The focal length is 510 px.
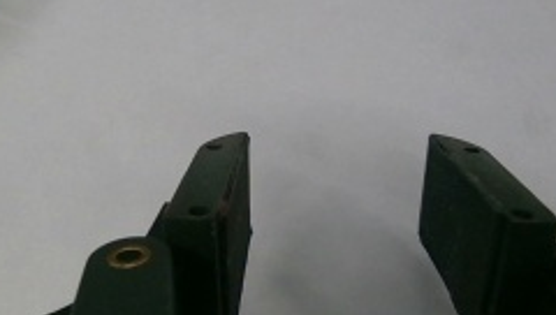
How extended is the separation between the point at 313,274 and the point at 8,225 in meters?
0.083

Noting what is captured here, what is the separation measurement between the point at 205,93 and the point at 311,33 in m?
0.039

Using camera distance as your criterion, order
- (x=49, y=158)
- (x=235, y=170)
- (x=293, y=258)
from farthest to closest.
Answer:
(x=49, y=158), (x=293, y=258), (x=235, y=170)

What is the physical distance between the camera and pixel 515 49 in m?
0.142

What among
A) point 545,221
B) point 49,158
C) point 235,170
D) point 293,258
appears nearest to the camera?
point 545,221

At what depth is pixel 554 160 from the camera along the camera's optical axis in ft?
0.395

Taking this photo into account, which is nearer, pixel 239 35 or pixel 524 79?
pixel 524 79

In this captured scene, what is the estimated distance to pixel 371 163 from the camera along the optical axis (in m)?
0.128

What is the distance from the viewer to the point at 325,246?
118mm

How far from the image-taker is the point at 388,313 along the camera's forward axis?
10.7 cm

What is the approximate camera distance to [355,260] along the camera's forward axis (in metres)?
0.115

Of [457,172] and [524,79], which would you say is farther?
[524,79]

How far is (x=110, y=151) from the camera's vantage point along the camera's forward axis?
144mm

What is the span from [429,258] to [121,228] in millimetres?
76

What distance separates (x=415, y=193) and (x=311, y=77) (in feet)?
0.155

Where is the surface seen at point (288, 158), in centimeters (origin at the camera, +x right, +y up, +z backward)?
(0.3, 0.0, -13.3)

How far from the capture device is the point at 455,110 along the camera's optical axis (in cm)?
13.3

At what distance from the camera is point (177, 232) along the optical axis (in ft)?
0.236

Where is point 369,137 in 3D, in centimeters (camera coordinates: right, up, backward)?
(2.4, 0.5, -13.2)

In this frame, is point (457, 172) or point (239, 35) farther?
point (239, 35)

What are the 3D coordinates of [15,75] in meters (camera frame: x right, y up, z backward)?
(-0.087, 0.027, -0.168)

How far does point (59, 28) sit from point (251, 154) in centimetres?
9.3

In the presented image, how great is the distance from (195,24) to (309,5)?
3.8cm
